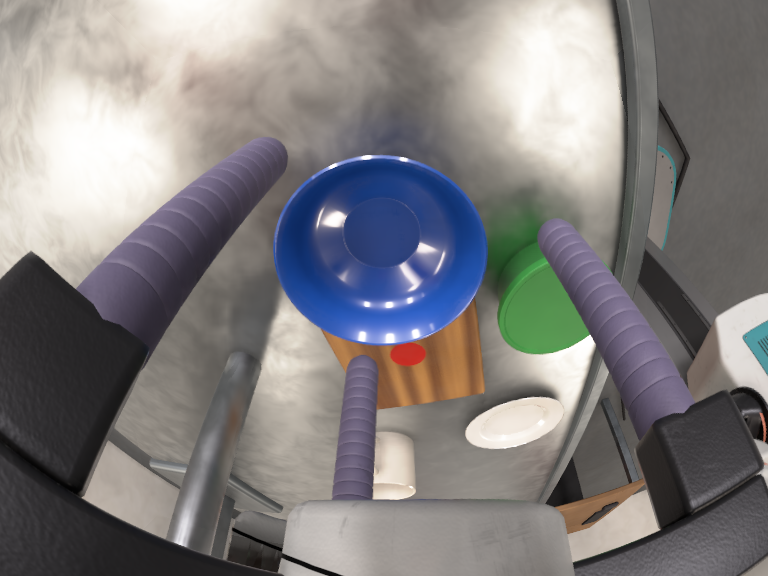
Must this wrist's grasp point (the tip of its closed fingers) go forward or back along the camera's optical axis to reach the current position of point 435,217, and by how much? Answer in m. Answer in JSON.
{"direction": "forward", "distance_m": 0.148}

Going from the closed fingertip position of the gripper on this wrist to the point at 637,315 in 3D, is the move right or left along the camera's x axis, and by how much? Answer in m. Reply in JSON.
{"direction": "right", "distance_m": 0.063}

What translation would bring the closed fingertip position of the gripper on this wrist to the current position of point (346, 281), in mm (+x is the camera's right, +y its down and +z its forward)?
(-42, 6, 184)

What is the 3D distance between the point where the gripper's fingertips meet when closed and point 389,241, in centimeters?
17.5

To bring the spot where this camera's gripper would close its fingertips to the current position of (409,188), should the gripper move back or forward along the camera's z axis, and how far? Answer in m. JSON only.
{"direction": "forward", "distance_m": 0.134}

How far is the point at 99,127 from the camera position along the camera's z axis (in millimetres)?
236

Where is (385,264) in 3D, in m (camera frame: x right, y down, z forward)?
(0.001, -0.023, 0.326)

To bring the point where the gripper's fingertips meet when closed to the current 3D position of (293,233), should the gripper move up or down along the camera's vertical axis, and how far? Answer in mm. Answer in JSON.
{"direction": "up", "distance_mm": 33}

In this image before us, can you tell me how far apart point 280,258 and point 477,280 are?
161 millimetres

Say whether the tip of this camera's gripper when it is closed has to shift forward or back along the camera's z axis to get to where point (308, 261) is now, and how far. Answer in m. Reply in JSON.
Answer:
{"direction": "forward", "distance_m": 0.161}

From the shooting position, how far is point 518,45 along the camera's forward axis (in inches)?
8.07

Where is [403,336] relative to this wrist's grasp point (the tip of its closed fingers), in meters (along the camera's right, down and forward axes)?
(0.012, 0.056, 0.164)

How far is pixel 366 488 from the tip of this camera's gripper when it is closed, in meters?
0.096

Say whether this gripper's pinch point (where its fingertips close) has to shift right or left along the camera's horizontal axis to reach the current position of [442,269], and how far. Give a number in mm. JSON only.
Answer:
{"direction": "right", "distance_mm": 49}

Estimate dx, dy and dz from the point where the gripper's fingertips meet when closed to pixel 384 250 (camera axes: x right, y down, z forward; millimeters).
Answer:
(-5, -24, 177)

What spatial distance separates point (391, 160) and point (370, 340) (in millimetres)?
163

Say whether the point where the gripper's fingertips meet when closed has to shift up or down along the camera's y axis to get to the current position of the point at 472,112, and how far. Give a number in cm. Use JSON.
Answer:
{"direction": "up", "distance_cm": 13.3}

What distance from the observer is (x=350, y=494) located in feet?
0.372

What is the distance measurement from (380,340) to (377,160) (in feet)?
0.531

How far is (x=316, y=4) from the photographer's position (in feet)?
0.625
